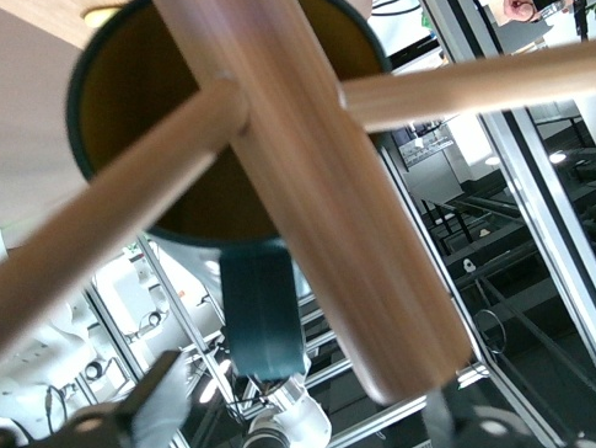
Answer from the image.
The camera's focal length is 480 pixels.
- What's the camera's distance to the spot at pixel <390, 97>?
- The camera is 9.4 cm from the spot at pixel <390, 97>.
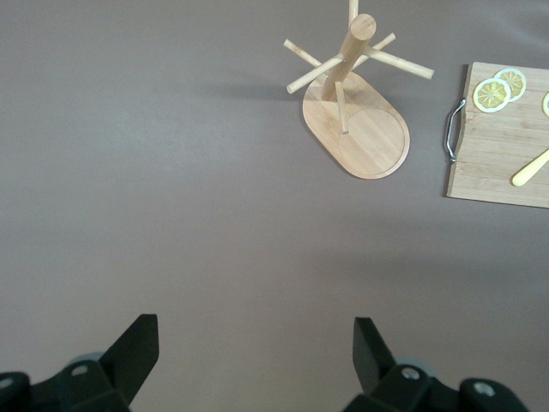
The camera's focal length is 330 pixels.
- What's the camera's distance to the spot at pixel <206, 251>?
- The camera is 64.2 cm from the spot at pixel <206, 251>.
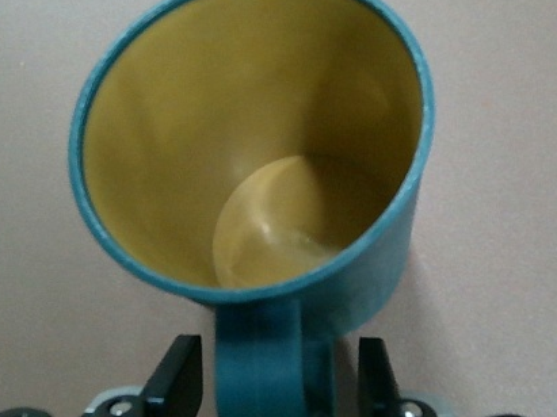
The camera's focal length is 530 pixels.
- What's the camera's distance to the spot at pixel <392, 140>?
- The camera is 16.5 cm from the spot at pixel <392, 140>.
